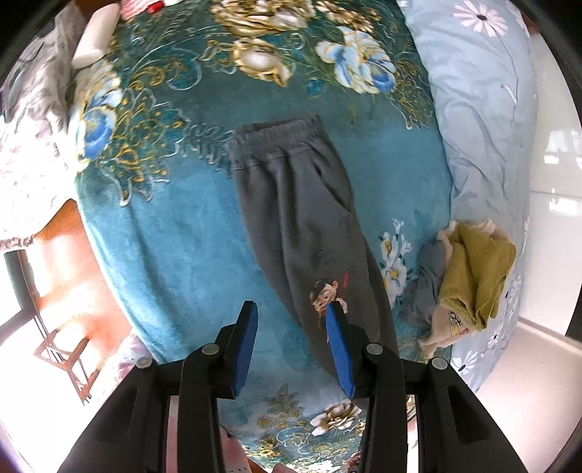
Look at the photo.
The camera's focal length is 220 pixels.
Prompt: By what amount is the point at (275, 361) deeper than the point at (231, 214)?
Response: 0.06 m

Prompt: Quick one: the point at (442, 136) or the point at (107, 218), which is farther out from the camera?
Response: the point at (442, 136)

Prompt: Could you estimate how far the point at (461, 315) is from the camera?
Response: 0.39 m

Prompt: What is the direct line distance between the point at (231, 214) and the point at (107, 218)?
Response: 0.20 m

